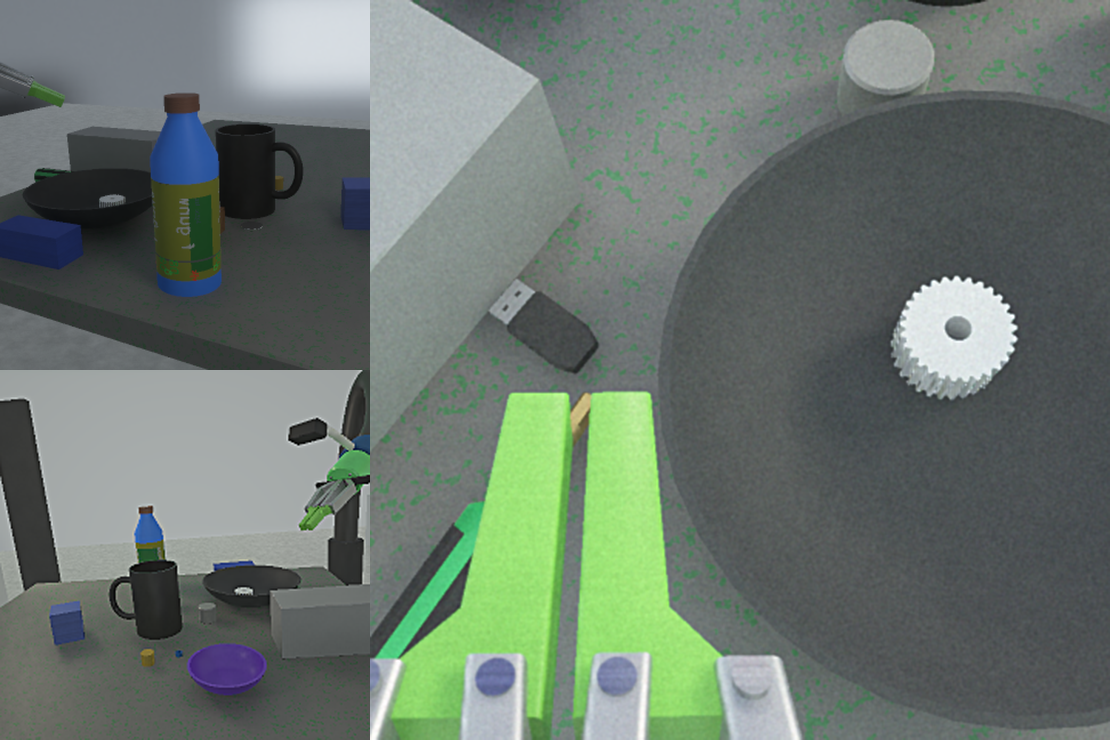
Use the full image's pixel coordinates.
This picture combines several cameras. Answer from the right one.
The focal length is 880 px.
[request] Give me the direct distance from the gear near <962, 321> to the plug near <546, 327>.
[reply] about 12.7 cm
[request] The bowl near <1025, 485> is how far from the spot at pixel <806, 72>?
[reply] about 15.8 cm
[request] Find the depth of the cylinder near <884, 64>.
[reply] about 28.5 cm
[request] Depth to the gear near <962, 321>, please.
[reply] about 26.4 cm
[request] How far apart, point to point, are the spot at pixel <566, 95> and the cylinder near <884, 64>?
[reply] about 11.1 cm
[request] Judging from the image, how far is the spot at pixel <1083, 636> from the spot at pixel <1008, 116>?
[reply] about 14.6 cm
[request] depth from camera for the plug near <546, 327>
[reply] about 27.6 cm
